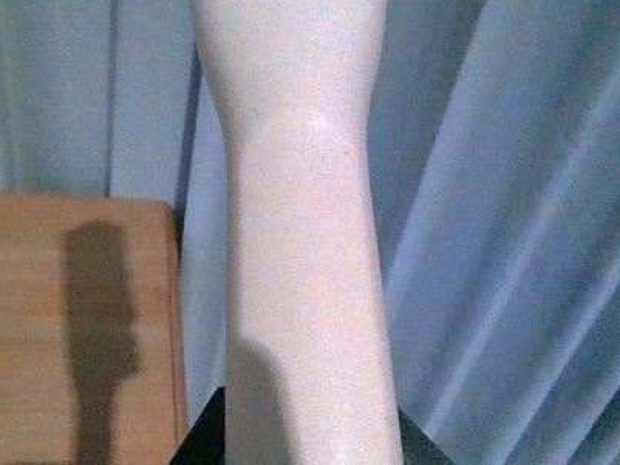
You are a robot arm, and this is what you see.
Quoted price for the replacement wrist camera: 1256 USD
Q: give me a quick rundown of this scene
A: A pale, smooth object that narrows below the top runs vertically through the middle of the frame, very close to the camera. Behind it are bluish-grey curtain-like folds, with a wooden panel carrying a dark shadow on the left. Some dark parts poke out at the bottom on both sides of the pale object.
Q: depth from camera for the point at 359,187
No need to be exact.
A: 9 centimeters
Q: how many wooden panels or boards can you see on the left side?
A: Just one
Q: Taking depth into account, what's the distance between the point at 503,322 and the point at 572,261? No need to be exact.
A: 12 centimeters
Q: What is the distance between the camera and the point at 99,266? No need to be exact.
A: 53 centimeters
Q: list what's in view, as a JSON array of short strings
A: ["pale smooth elongated object", "blue-grey draped fabric", "wooden panel", "dark parts at bottom edge"]
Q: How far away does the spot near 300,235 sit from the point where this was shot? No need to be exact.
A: 8 centimeters
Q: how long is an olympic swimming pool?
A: 50 metres
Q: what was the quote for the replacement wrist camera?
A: The replacement wrist camera was quoted at 1256 USD.
